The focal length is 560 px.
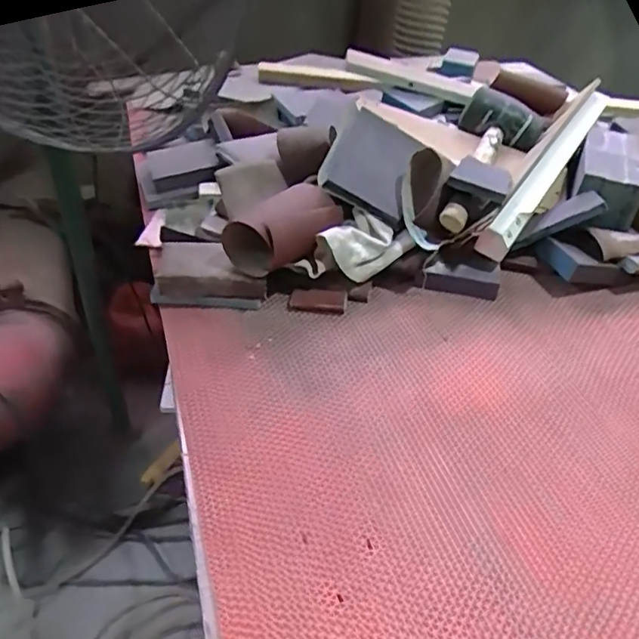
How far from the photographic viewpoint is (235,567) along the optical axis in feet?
1.320

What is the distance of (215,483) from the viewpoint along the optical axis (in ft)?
1.483

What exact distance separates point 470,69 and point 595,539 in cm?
100.2

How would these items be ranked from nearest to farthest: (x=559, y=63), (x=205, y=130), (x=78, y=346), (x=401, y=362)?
(x=401, y=362) → (x=205, y=130) → (x=78, y=346) → (x=559, y=63)

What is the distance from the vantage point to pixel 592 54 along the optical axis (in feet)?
5.986

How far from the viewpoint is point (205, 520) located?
427mm

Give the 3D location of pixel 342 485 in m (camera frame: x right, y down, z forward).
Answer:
(0.019, 0.137, 0.461)

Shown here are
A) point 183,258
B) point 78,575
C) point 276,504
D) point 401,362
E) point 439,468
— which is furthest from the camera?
point 78,575

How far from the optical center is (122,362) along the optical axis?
1.273 meters

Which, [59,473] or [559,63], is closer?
[59,473]

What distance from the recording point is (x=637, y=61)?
6.249 ft

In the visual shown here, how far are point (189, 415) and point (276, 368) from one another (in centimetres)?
9.4

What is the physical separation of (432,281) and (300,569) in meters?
0.358

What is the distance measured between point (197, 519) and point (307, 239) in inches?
12.64

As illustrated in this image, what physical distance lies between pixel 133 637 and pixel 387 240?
0.844 m

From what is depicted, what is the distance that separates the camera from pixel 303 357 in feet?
1.815

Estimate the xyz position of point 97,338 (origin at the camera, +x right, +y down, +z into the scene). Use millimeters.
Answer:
(-502, 42, 1261)

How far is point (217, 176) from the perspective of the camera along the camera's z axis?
0.676 metres

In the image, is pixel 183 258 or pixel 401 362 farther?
pixel 183 258

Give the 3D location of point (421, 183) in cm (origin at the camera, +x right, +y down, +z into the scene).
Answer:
(11.7, -15.6, 64.0)

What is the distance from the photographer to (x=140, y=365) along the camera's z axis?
1.281 m

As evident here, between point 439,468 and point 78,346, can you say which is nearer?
point 439,468

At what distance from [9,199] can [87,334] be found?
0.439 metres
